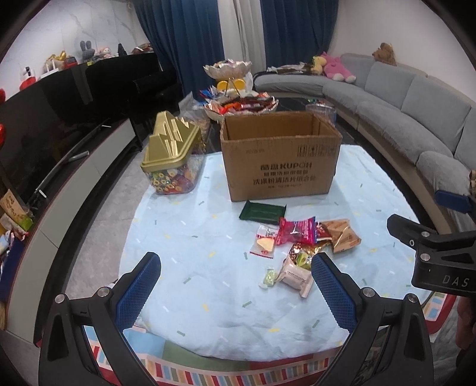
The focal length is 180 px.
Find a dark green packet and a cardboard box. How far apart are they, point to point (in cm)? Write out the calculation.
Dark green packet: at (265, 213), depth ≈ 36.9 cm
Cardboard box: at (275, 154), depth ≈ 32.2 cm
Gap across the image ≈ 11.1 cm
Depth gap = 36.9 − 32.2 = 4.7 cm
Straight-line distance = √(gap across the image² + depth gap²) = √(11.1² + 4.7²) = 12.1 cm
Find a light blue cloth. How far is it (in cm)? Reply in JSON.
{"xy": [195, 307], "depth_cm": 25.7}
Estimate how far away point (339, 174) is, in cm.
44.0
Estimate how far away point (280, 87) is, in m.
1.655
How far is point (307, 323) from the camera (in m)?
0.215
